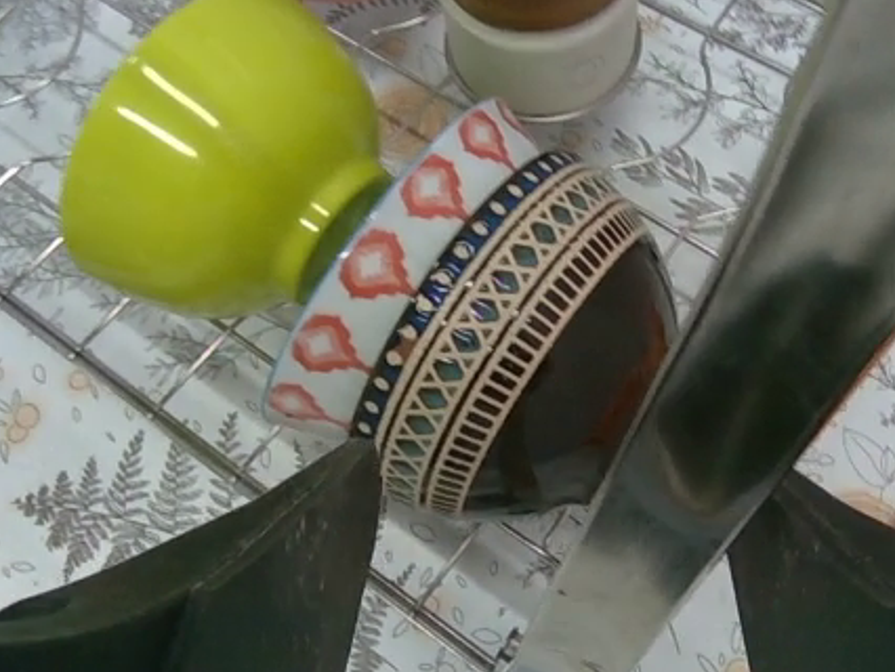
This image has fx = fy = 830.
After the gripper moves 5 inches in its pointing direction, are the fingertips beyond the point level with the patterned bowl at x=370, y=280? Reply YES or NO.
YES
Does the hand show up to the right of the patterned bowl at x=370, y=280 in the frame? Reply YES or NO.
YES
